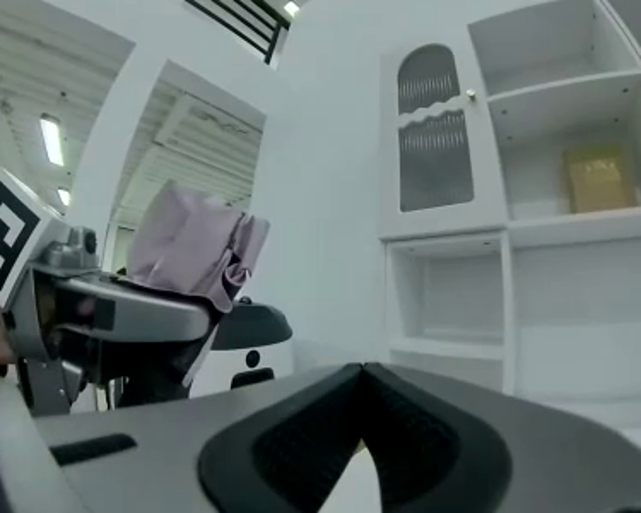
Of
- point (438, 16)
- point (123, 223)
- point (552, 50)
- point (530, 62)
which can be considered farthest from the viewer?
point (123, 223)

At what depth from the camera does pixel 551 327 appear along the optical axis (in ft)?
1.620

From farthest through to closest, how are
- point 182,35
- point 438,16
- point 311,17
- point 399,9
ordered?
point 311,17 → point 182,35 → point 399,9 → point 438,16

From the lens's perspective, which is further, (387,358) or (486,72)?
(486,72)

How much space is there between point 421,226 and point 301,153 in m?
0.987

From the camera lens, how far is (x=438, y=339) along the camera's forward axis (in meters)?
0.695

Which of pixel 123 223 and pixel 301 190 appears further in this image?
pixel 123 223

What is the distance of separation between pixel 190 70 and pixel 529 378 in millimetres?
2100

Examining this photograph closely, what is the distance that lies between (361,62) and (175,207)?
1394 mm

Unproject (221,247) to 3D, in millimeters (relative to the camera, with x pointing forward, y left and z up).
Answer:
(185, 72, 6)

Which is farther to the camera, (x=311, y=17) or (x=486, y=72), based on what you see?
(x=311, y=17)

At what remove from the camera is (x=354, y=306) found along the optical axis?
948mm

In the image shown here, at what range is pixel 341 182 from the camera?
42.72 inches

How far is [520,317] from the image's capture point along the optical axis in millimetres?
554

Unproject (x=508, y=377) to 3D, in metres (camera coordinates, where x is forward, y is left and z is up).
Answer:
(0.385, -0.344, -0.235)

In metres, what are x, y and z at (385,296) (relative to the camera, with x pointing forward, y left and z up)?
(0.589, -0.151, -0.096)

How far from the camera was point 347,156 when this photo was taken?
1.079m

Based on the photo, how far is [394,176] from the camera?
60.7 centimetres

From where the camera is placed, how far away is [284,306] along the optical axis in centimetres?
124.0

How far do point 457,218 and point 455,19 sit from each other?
102.3cm

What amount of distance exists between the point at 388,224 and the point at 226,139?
7.755ft

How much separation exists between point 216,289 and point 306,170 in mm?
1178

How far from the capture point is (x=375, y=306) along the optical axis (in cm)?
88.4
